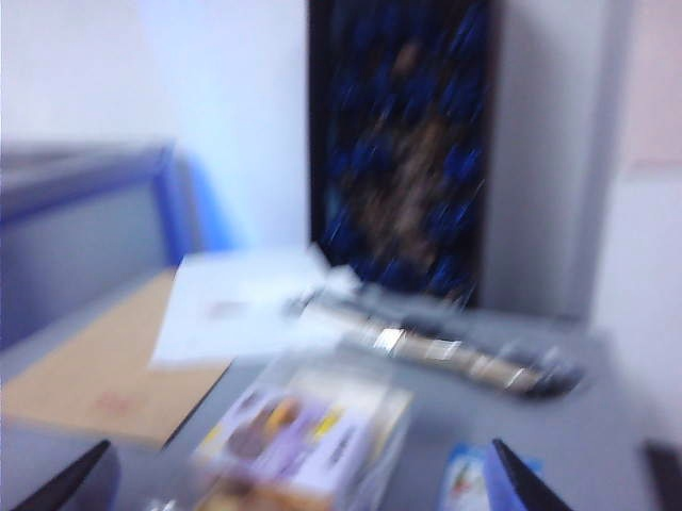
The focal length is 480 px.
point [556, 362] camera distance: 0.324m
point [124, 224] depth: 0.692m
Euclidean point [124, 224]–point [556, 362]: 0.597m
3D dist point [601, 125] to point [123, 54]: 0.707m
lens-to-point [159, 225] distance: 0.760m
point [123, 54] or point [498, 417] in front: point [498, 417]
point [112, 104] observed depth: 0.820m
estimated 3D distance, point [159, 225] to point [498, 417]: 0.622m
